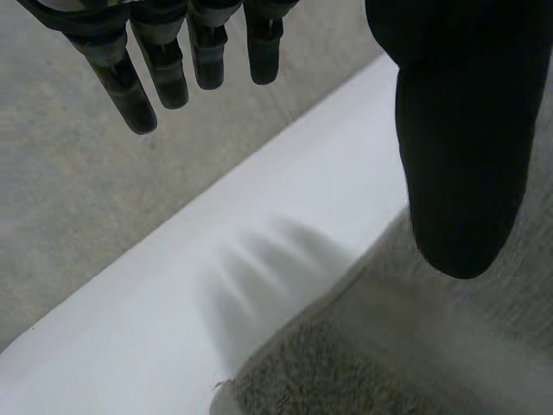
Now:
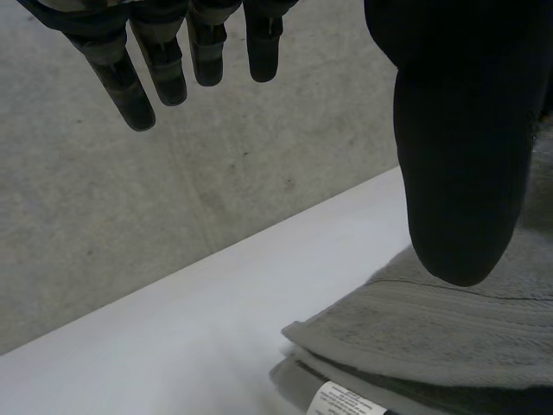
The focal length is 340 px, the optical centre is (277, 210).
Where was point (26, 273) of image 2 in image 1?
[90, 182]
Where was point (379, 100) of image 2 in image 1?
out of view
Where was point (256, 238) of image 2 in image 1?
[338, 94]
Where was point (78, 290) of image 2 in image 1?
[152, 192]
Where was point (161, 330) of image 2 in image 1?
[282, 201]
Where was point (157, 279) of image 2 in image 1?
[235, 165]
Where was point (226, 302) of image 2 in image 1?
[356, 151]
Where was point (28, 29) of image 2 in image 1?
out of view
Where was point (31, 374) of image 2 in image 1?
[142, 281]
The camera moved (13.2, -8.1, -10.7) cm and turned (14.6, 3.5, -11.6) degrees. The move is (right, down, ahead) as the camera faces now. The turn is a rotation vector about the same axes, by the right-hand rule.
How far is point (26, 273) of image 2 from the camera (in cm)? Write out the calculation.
Match in image 1: (90, 182)
Lens distortion: small
Corrected for the turn = (90, 182) rotated by (-14.6, -3.5, 11.6) degrees = (64, 228)
Disparity in y = 228 - 273 = -45 px
Pixels from centre = 228 - 210 = 18 px
Depth = (focal length * move down - pixels from centre * move ahead) / disparity = (340 * (-8.1) - 18 * (-10.7)) / (-45) = (-2754 - (-192.6)) / (-45) = -2561.4 / (-45) = 56.9 cm
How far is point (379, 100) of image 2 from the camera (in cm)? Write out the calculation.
Match in image 1: out of view, so can't triangulate
Depth ~ 87.4 cm
